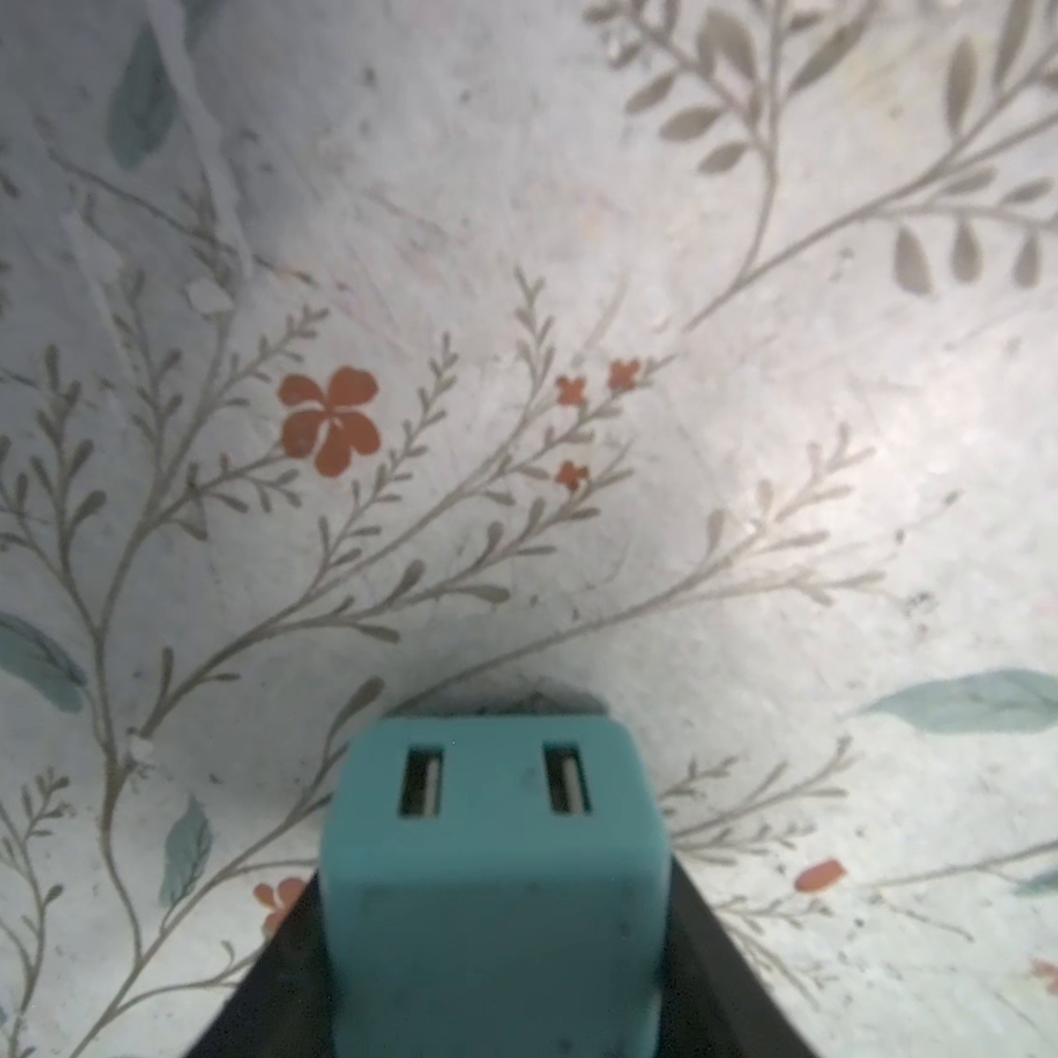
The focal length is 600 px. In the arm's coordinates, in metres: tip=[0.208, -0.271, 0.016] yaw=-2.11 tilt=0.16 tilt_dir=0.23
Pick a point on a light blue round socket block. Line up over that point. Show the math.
Light blue round socket block: pixel (516, 868)
Spot straight below the gripper: (495, 838)
Gap right in the image ≈ 0.005 m
Gap up in the image ≈ 0.023 m (as if seen from straight overhead; perspective puts the point's pixel below the landing spot)
Image right, in the arm's axes = (cos(yaw), sin(yaw)) = (cos(-2.11), sin(-2.11)) = (-0.513, -0.858)
Image up, in the arm's axes = (-sin(yaw), cos(yaw)) = (0.858, -0.513)
Move = gap right · image right + gap up · image up = 0.005 · (-0.513, -0.858) + 0.023 · (0.858, -0.513) = (0.017, -0.016) m
New position = tip + move = (0.208, -0.271) + (0.017, -0.016) = (0.225, -0.287) m
Distance to move = √(0.017² + (-0.016)²) = 0.023 m
Already lined up (within 0.02 m)? 0.023 ≥ 0.02, so no
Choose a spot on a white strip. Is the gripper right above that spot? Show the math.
White strip: pixel (210, 137)
Spot straight below the gripper: (495, 838)
Gap right in the image ≈ -0.033 m
Gap up in the image ≈ 0.096 m
Image right, in the arm's axes = (cos(yaw), sin(yaw)) = (cos(-2.11), sin(-2.11)) = (-0.513, -0.858)
Image up, in the arm's axes = (-sin(yaw), cos(yaw)) = (0.858, -0.513)
Move = gap right · image right + gap up · image up = -0.033 · (-0.513, -0.858) + 0.096 · (0.858, -0.513) = (0.099, -0.021) m
New position = tip + move = (0.208, -0.271) + (0.099, -0.021) = (0.307, -0.292) m
Distance to move = √(0.099² + (-0.021)²) = 0.101 m
Lined up (within 0.02 m)? 0.101 ≥ 0.02, so no
